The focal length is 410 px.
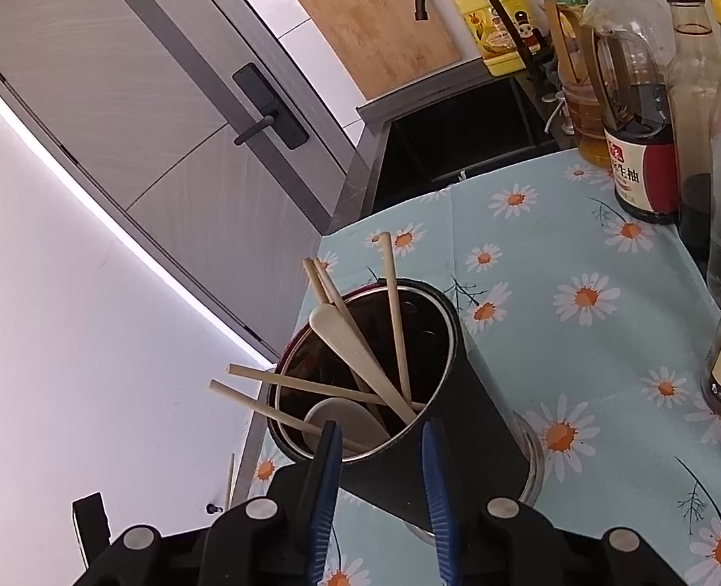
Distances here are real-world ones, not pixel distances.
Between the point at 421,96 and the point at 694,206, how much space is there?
75.2 centimetres

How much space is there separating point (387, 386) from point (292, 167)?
104.3 centimetres

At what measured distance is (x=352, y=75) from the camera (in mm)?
879

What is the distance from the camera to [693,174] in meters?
0.232

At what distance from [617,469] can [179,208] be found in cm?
140.6

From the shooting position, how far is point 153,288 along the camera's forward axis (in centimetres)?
148.8

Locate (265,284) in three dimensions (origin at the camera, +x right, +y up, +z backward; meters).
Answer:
(-0.362, 0.035, -1.525)

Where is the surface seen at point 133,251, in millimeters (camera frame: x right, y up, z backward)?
(-901, 182, -1432)

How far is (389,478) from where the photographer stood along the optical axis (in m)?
0.160

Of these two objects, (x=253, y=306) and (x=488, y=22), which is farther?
(x=253, y=306)

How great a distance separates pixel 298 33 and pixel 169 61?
385 mm

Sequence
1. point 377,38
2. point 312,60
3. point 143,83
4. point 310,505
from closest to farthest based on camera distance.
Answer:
point 310,505
point 377,38
point 312,60
point 143,83

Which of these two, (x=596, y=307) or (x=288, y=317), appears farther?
(x=288, y=317)

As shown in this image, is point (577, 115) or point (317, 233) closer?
point (577, 115)

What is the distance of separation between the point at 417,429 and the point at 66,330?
142.6cm

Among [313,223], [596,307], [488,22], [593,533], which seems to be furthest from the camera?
[313,223]

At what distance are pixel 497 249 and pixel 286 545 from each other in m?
0.401

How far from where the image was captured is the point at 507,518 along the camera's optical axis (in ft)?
0.228

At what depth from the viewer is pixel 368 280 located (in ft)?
1.677

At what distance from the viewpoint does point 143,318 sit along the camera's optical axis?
4.648 ft

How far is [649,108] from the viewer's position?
0.253 metres

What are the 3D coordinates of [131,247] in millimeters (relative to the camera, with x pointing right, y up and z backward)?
(-908, 199, -1432)

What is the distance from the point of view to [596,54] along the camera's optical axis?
9.80 inches
